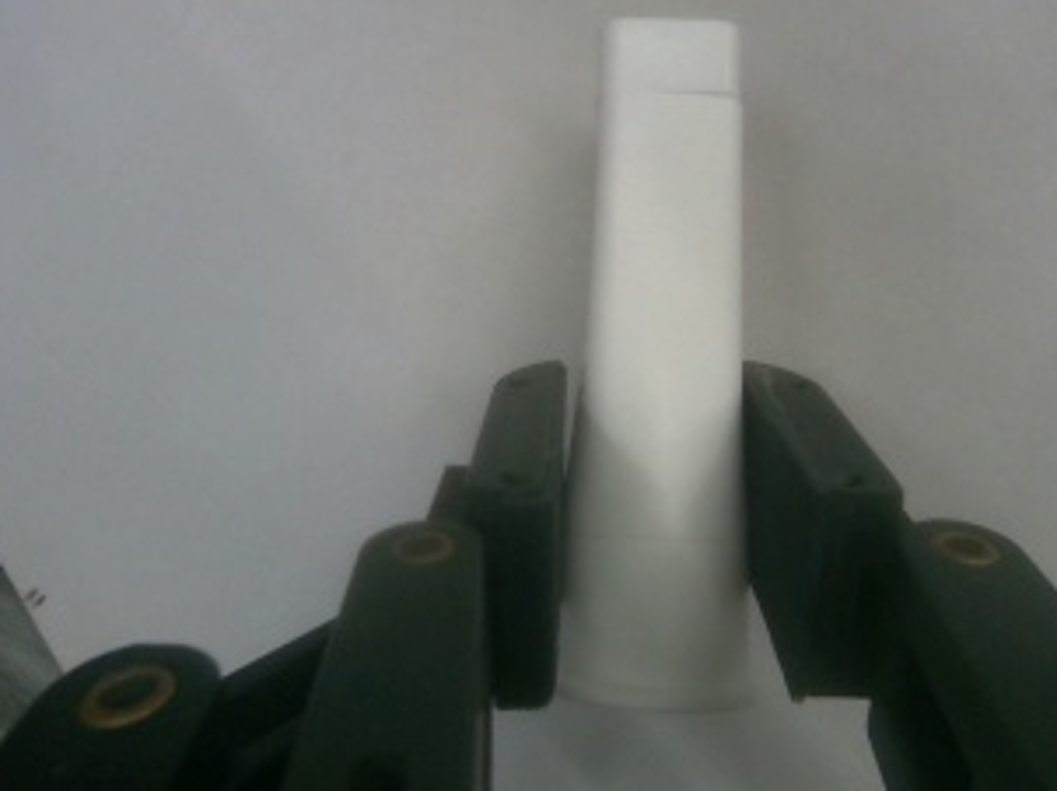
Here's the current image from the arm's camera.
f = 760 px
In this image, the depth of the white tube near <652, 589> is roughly 75 mm.
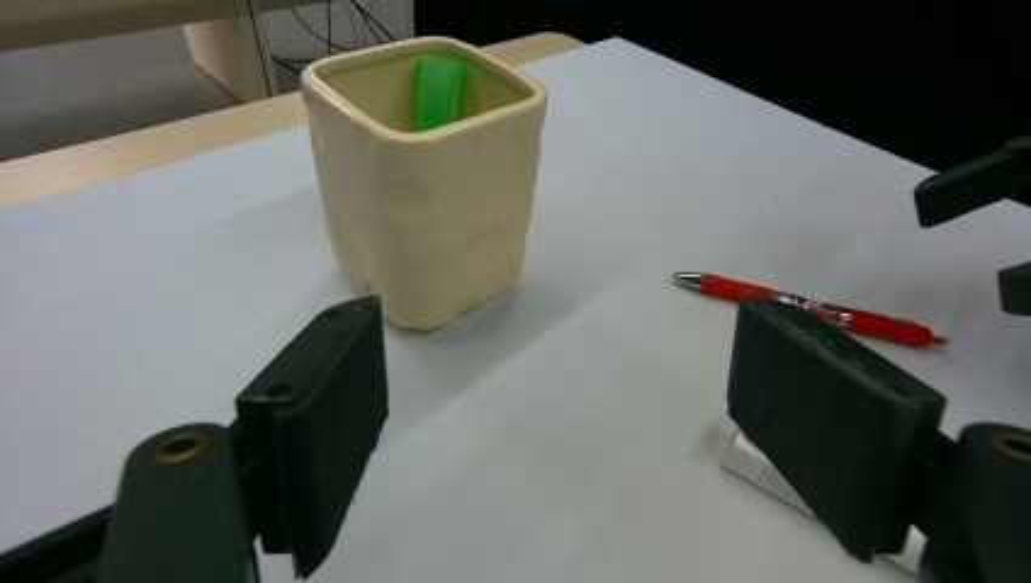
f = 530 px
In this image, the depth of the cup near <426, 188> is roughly 198 mm.
